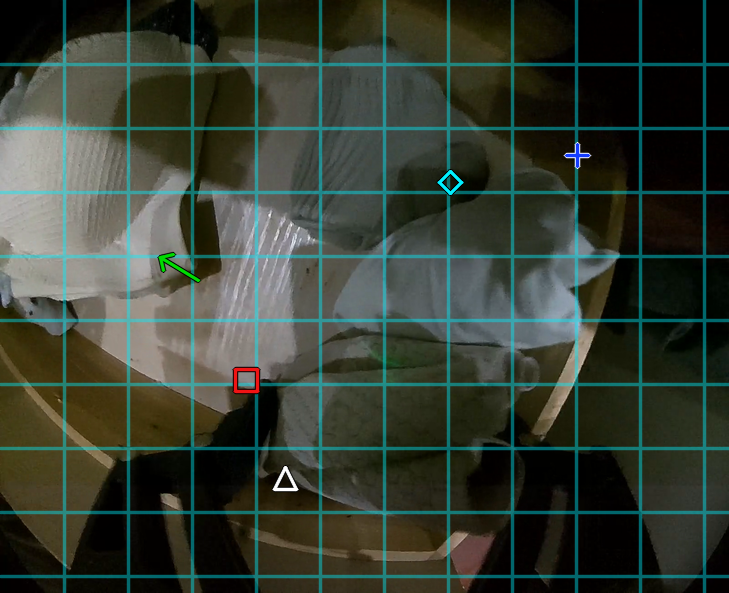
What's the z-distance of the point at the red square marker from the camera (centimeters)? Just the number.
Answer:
14.0
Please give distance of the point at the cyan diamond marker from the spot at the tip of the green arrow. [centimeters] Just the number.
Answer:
15.7
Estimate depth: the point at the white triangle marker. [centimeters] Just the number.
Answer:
13.2
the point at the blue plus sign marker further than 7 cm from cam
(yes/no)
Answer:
yes
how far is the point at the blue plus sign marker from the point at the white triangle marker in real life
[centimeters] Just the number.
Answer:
24.7
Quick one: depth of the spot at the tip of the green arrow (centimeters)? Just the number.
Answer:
12.0
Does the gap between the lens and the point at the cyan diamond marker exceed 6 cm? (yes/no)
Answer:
yes
